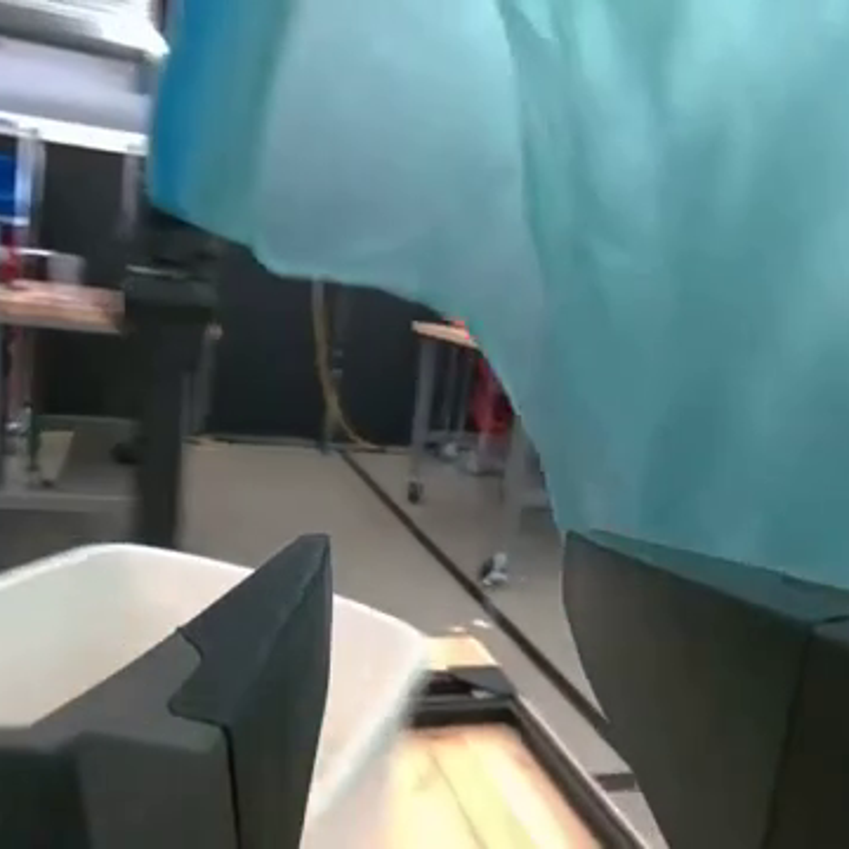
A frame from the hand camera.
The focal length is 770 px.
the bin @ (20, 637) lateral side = left
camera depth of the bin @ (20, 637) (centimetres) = 33
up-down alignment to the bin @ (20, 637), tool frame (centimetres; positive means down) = 15
